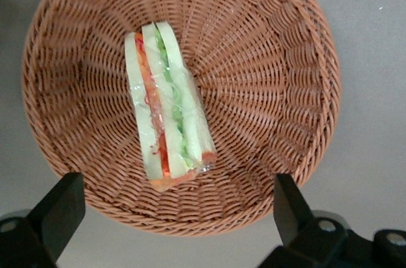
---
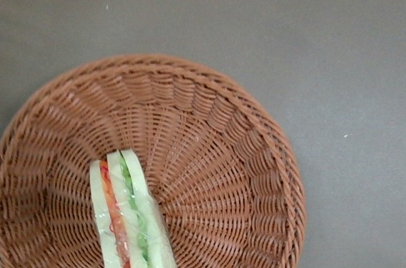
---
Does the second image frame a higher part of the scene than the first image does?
yes

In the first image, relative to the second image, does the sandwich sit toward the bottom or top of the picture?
top

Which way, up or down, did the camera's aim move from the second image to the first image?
down

